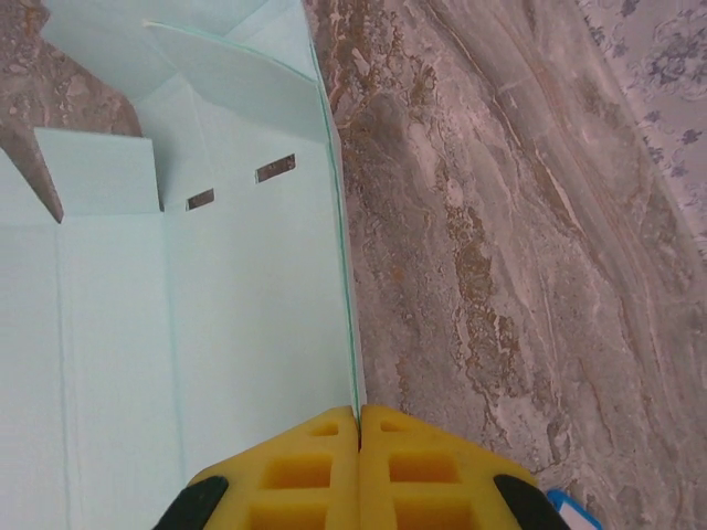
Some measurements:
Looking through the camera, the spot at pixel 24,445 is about 0.156 metres away.
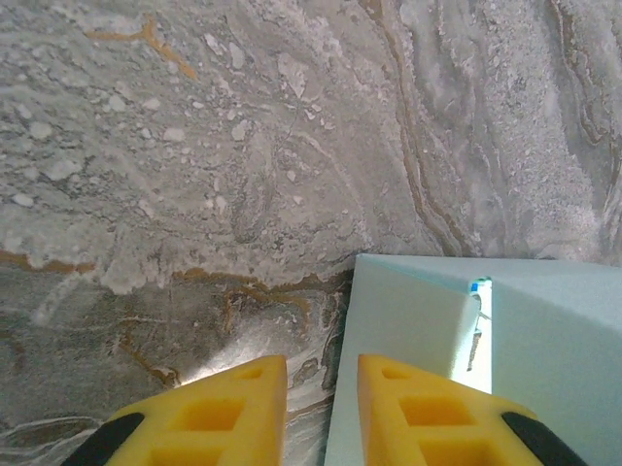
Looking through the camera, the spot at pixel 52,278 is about 0.076 metres away.
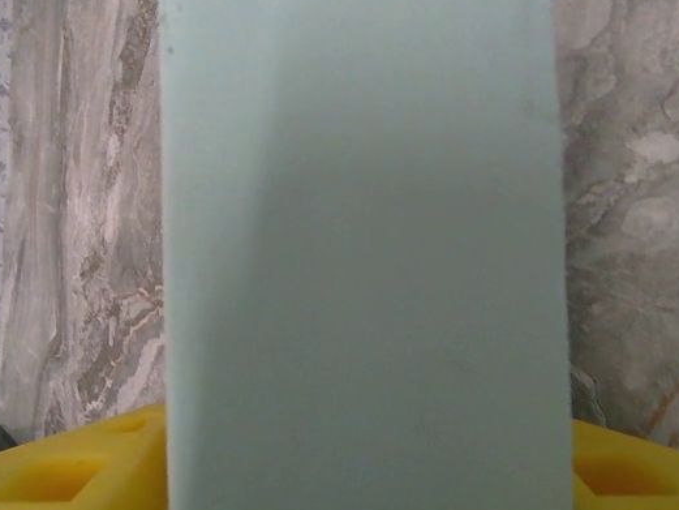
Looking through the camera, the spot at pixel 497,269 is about 0.055 metres away.
